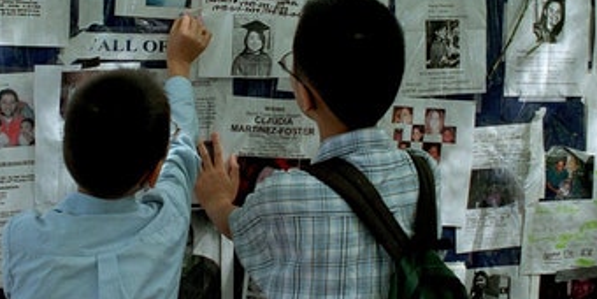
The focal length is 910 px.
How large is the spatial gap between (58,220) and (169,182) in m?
0.21

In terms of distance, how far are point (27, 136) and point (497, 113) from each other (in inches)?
39.6

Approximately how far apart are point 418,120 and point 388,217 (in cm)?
59

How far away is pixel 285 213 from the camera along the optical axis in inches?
55.4

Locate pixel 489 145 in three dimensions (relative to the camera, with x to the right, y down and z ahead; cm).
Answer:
(41, -1, 202)

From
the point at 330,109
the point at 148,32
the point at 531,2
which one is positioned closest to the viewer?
the point at 330,109

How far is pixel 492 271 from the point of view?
2068 mm

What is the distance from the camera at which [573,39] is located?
2081 millimetres

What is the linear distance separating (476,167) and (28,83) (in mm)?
969

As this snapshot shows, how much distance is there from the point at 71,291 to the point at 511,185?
3.57ft

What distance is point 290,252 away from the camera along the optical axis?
1.42 meters

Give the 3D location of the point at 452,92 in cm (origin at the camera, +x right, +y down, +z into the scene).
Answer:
(32, -12, 197)

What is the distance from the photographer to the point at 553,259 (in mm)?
2121

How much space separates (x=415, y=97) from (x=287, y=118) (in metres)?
0.29

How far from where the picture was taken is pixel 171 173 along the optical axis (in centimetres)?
151

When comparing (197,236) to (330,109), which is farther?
(197,236)

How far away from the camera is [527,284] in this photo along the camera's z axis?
2107 millimetres

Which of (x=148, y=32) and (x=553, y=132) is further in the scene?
(x=553, y=132)

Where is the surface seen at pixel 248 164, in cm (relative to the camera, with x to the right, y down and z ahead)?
(-10, 3, 183)

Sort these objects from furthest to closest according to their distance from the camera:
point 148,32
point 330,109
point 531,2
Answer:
point 531,2 → point 148,32 → point 330,109

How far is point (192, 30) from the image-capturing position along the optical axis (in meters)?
1.71

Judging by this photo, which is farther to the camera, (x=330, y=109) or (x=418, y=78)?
(x=418, y=78)

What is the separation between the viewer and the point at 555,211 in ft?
6.91
